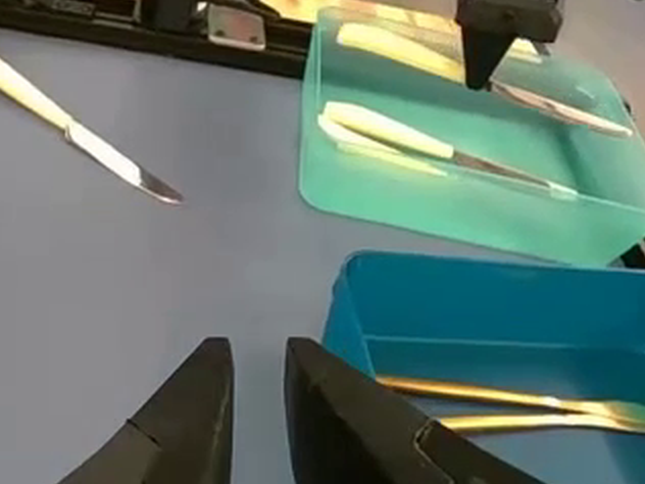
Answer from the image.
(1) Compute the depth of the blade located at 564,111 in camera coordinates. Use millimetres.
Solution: 598 mm.
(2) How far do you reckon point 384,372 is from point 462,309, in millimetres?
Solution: 60 mm.
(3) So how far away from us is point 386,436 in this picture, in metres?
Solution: 0.074 m.
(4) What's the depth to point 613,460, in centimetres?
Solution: 39.7 cm.
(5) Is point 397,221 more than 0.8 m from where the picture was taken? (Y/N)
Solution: N.
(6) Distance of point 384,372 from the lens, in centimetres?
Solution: 38.9 cm.
